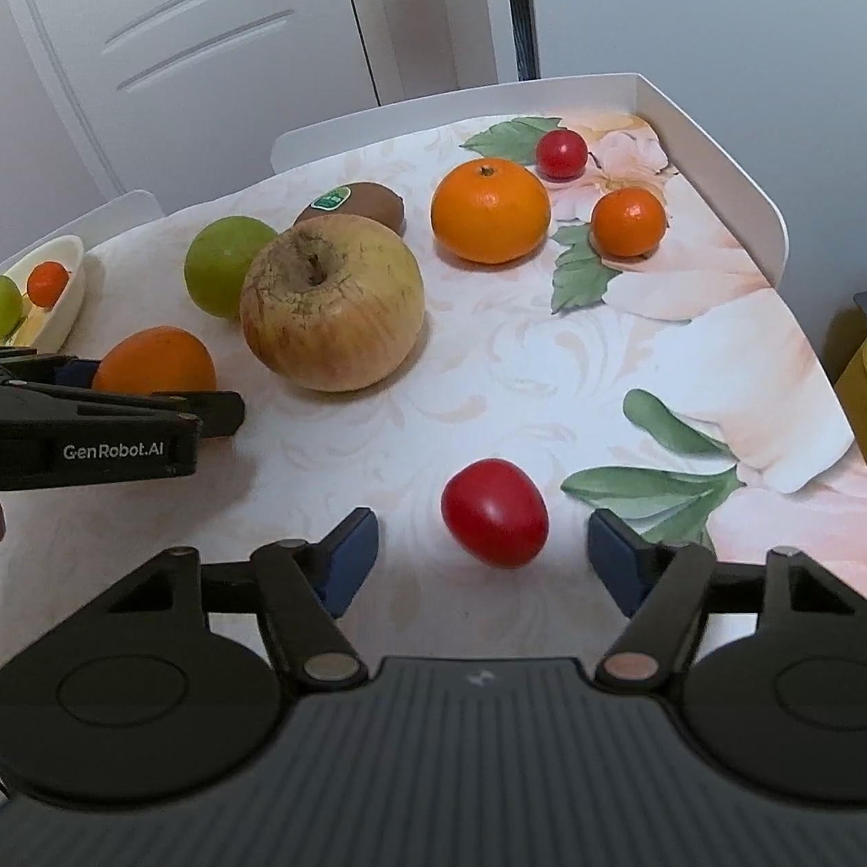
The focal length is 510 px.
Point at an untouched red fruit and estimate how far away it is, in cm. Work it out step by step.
Location: (495, 511)
Edges: (456, 473), (538, 554)
Size in the image = √((538 − 456)² + (554 − 473)²) = 115 px
Actual size ≈ 3.6 cm
Depth = focal length × actual size ÷ size in the image = 510 × 3.6 ÷ 115 = 16.0 cm
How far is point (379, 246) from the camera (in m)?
0.180
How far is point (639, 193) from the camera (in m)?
0.223
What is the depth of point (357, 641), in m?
0.154
